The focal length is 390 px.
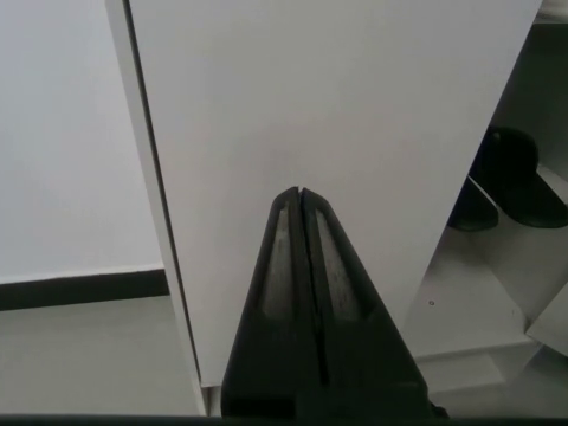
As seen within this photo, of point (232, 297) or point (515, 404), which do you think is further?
point (515, 404)

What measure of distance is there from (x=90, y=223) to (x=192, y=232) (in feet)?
1.323

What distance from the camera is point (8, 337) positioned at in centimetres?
61.9

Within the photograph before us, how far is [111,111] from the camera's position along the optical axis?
0.483 meters

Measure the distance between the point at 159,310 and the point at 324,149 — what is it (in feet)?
1.762

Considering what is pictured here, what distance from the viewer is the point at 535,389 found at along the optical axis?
62.3 centimetres

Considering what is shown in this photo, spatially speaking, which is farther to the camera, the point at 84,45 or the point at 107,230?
the point at 107,230

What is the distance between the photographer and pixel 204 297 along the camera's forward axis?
300 mm

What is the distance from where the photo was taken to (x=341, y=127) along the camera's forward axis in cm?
23.5

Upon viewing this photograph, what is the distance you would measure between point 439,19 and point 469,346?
454mm

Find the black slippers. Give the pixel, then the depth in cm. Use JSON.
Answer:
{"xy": [514, 188], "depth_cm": 43.9}

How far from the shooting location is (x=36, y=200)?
1.769 ft

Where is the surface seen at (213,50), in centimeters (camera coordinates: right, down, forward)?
(-3.5, -8.1, 19.1)

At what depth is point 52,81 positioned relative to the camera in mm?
448

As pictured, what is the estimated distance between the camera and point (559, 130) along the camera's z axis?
1.598 feet

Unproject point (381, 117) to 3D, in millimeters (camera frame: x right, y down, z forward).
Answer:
(59, -58, 238)

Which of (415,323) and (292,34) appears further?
(415,323)

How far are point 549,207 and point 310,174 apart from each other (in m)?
0.311
